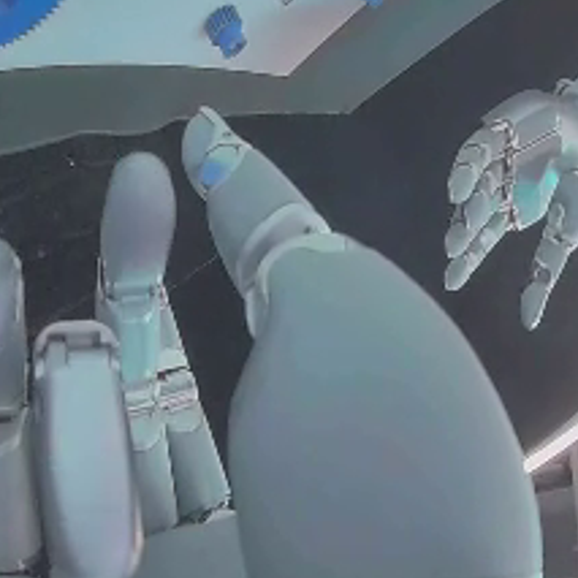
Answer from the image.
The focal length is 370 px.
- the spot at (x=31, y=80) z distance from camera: 14.3 centimeters
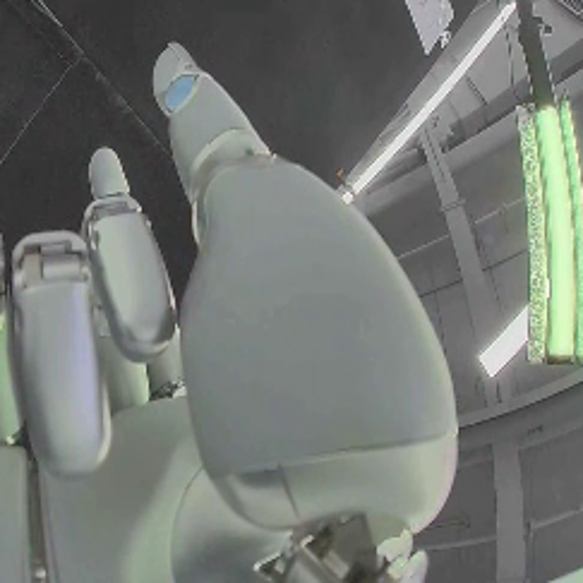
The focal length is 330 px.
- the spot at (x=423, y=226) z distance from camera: 279.6 centimeters
